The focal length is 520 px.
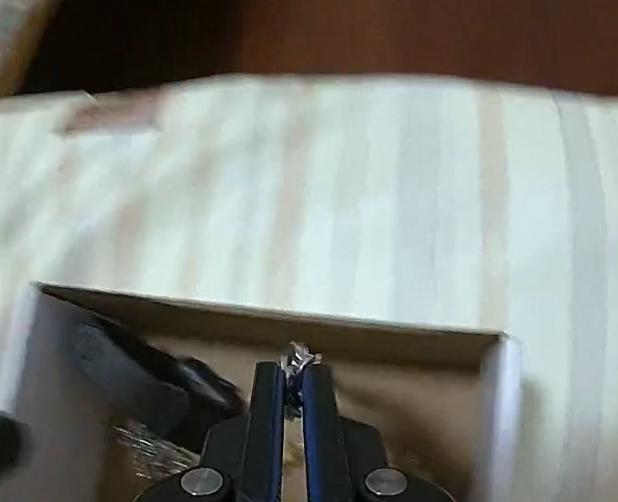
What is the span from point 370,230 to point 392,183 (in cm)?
2.5

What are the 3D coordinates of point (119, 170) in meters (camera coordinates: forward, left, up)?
(0.274, 0.106, 0.045)

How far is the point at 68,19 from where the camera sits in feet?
3.384

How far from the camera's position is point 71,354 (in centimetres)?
20.1

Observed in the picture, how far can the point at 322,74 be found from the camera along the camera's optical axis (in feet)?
2.659

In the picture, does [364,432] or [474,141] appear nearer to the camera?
[364,432]

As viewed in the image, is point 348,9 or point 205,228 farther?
point 348,9

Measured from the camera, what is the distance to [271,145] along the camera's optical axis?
0.836 feet

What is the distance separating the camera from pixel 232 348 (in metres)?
0.226

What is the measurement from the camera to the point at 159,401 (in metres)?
0.181

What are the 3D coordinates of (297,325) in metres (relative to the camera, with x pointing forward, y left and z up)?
(0.163, 0.004, -0.023)

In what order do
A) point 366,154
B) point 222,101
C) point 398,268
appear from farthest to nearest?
1. point 222,101
2. point 366,154
3. point 398,268

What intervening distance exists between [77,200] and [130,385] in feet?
0.450

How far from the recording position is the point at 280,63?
2.753 feet

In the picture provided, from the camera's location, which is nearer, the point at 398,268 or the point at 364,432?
the point at 364,432

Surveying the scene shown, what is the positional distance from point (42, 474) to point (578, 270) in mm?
241

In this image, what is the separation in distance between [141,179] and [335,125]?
106mm

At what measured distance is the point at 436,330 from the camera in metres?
0.145

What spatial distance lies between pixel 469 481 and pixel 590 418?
0.056 metres

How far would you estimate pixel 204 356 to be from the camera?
0.229 meters

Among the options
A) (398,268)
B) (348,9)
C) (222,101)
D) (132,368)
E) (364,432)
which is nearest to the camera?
(364,432)

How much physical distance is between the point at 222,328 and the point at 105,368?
0.158 feet

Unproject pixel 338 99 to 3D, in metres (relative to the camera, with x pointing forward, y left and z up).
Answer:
(0.256, -0.015, 0.076)
